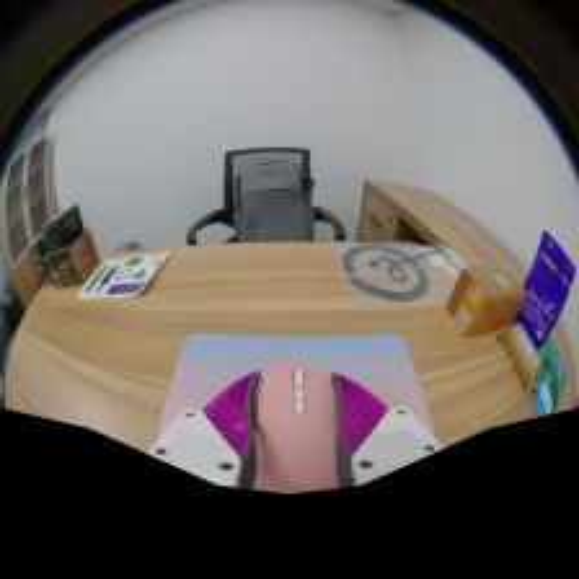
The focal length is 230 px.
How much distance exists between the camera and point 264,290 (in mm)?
324

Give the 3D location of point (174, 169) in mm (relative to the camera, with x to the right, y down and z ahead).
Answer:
(-796, -823, 1247)

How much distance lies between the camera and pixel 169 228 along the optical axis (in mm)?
1506

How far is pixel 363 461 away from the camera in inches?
2.40

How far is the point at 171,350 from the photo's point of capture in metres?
0.236

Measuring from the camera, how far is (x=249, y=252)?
41.3 centimetres

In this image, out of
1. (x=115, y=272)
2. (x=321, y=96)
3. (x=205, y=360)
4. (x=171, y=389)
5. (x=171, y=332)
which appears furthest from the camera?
(x=321, y=96)

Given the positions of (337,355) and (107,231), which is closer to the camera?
(337,355)

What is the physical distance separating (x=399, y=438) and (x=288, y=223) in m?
0.888

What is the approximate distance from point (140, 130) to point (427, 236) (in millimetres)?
1821

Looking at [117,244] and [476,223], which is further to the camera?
[117,244]

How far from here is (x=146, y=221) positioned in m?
1.446

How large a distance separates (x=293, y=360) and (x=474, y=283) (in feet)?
0.837

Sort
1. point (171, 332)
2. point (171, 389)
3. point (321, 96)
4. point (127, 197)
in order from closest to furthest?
point (171, 389)
point (171, 332)
point (321, 96)
point (127, 197)

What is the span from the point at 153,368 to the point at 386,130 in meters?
1.665

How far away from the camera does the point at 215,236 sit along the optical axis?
157.6cm

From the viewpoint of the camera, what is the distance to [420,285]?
0.336 meters

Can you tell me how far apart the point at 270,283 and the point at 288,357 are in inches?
5.43

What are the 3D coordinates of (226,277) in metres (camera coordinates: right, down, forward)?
(-0.101, -0.017, 0.349)

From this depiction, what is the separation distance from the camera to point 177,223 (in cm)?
149.0

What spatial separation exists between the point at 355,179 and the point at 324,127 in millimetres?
412

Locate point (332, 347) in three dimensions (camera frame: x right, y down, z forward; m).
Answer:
(0.047, 0.065, 0.243)

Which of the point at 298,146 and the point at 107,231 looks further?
the point at 107,231
